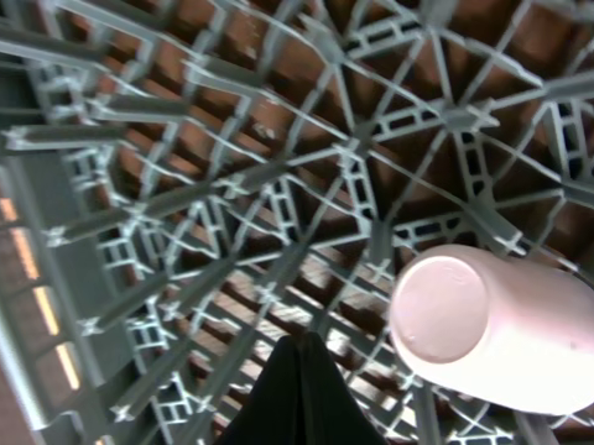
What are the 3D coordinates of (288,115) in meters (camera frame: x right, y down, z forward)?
(-0.005, -0.067, 0.253)

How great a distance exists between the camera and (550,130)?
0.22 metres

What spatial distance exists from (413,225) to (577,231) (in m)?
0.09

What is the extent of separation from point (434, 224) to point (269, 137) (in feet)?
0.38

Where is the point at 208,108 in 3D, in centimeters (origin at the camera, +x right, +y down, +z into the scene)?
(-5.9, -7.6, 26.4)

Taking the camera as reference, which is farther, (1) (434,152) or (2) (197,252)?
(2) (197,252)

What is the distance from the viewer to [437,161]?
240 millimetres

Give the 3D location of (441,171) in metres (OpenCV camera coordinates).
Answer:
(0.086, -0.031, 0.241)

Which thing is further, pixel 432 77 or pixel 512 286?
pixel 432 77

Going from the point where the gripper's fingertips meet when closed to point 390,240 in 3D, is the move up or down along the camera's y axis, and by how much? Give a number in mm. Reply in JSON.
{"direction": "up", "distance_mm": 25}

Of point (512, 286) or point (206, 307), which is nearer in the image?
point (512, 286)

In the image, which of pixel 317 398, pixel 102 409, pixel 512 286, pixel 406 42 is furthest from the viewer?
pixel 102 409

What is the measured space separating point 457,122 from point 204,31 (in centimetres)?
16.2

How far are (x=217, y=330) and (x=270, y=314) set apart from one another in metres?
0.05

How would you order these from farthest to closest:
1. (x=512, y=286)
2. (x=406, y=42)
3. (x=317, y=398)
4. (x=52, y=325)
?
(x=52, y=325) → (x=406, y=42) → (x=512, y=286) → (x=317, y=398)

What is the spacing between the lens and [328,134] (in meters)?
0.25

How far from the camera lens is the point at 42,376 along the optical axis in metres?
0.24

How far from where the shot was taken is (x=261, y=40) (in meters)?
0.25

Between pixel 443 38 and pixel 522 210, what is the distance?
0.357 ft

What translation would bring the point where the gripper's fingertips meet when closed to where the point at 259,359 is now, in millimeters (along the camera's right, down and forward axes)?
(-27, 70, 210)

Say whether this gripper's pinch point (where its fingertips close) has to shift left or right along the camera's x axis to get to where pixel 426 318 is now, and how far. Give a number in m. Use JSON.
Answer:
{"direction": "right", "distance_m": 0.056}

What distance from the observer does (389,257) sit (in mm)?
182

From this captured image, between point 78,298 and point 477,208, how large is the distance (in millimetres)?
260

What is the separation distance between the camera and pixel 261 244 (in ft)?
0.90

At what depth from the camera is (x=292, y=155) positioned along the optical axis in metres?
0.25

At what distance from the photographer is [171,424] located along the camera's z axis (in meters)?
0.32

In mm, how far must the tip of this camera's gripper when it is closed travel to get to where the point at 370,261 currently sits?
92
